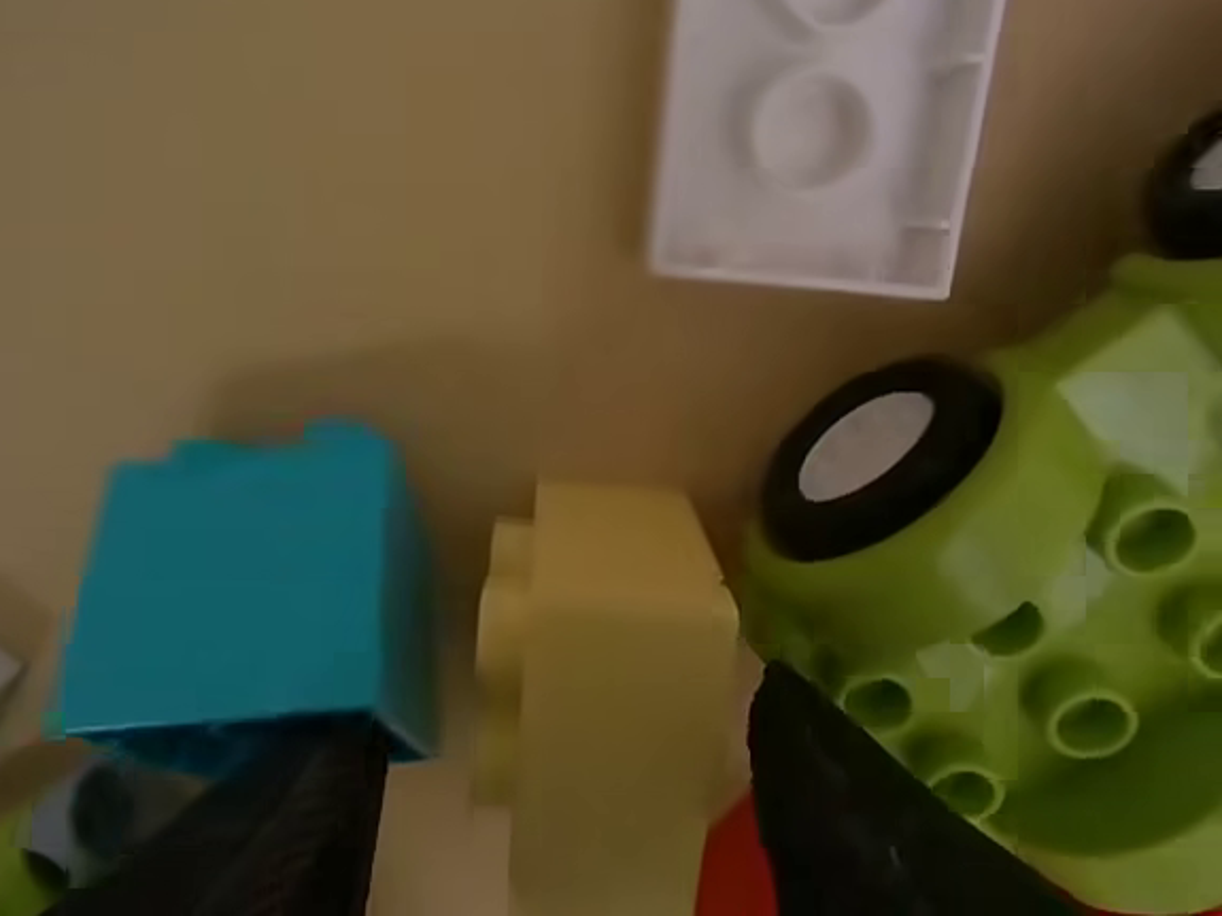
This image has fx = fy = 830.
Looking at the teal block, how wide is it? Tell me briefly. The teal block: about 3.8 centimetres.
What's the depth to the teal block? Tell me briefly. Its depth is about 8.2 centimetres.
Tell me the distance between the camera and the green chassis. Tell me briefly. The camera is 8.4 centimetres from the green chassis.
